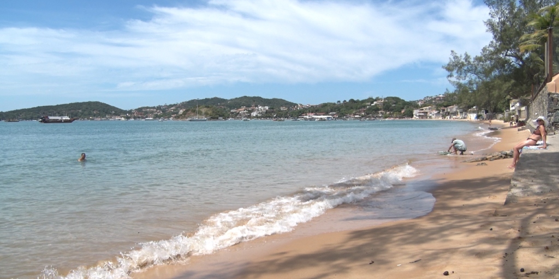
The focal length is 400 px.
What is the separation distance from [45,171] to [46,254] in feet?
44.5

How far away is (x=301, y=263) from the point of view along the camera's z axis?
562 centimetres

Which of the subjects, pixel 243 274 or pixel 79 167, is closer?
pixel 243 274

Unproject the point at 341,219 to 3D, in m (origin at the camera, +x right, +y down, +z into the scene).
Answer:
(1.26, 1.63, 8.25)

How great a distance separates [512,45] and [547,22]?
11520mm

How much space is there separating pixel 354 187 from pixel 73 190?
28.5 feet

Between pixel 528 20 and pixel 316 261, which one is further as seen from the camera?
pixel 528 20

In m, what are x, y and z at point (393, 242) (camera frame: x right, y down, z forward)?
(1.68, 1.52, 5.96)

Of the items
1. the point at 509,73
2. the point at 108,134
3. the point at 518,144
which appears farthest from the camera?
the point at 108,134

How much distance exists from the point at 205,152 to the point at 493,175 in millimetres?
19905

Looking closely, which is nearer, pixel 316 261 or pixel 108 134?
pixel 316 261

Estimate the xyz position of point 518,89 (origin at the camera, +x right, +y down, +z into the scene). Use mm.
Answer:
(26557, -5615, 44969)

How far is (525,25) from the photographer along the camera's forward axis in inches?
1558

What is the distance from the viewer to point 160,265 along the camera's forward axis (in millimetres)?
6004

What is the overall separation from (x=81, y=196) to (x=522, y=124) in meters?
40.8

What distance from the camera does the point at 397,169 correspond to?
15.3 metres

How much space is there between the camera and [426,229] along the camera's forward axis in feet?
21.3

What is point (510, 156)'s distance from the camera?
15250 millimetres

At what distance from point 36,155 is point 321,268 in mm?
28071

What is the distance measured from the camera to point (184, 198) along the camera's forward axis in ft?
36.1

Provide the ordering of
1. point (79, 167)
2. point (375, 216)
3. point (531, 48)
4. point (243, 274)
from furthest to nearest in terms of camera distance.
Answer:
1. point (531, 48)
2. point (79, 167)
3. point (375, 216)
4. point (243, 274)

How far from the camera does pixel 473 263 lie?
14.6 feet

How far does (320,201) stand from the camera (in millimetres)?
9859
